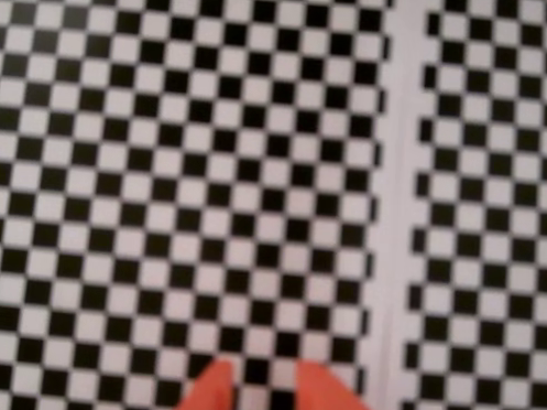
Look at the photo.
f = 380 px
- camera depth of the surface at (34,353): 0.09 m.
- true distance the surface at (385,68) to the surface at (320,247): 0.05 m.
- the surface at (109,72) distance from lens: 0.09 m.
